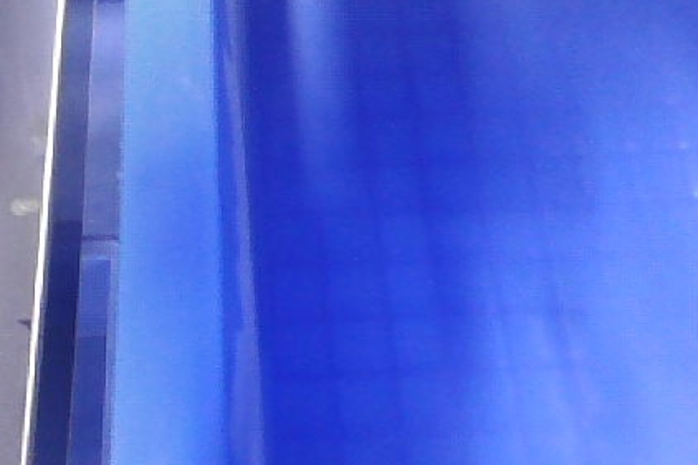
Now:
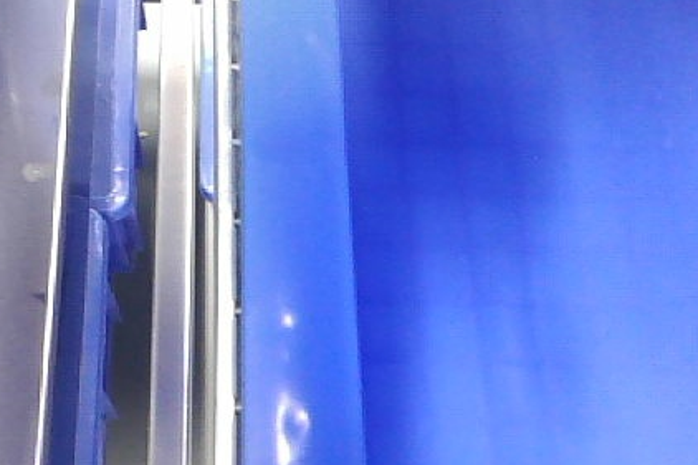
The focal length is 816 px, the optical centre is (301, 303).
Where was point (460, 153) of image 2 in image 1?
[437, 173]
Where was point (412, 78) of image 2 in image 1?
[390, 103]
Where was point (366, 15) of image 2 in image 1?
[345, 46]
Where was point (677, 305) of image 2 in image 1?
[653, 314]
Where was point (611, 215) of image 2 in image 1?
[586, 228]
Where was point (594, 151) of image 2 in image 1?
[569, 166]
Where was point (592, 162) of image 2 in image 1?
[568, 177]
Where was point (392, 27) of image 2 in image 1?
[371, 55]
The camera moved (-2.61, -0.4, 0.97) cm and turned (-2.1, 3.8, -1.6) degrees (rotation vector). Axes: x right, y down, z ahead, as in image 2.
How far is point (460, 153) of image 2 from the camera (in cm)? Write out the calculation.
Same point in image 1: (437, 173)
Lens distortion: small
Corrected for the turn = (437, 173) rotated by (2.1, -3.8, 1.6) degrees = (387, 147)
Parallax in x = 387 - 460 = -73 px
Pixels from centre = 387 - 301 = 86 px
Depth = (focal length * move right - pixels from centre * move ahead) / parallax = (816 * (-2.61) - 86 * 0.97) / (-73) = (-2129.76 - 83.42) / (-73) = -2213.18 / (-73) = 30.3 cm
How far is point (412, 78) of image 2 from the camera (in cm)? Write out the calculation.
Same point in image 1: (390, 103)
Lens distortion: small
Corrected for the turn = (390, 103) rotated by (2.1, -3.8, 1.6) degrees = (342, 74)
Parallax in x = 342 - 412 = -70 px
Pixels from centre = 342 - 301 = 41 px
Depth = (focal length * move right - pixels from centre * move ahead) / parallax = (816 * (-2.61) - 41 * 0.97) / (-70) = (-2129.76 - 39.77) / (-70) = -2169.53 / (-70) = 31.0 cm
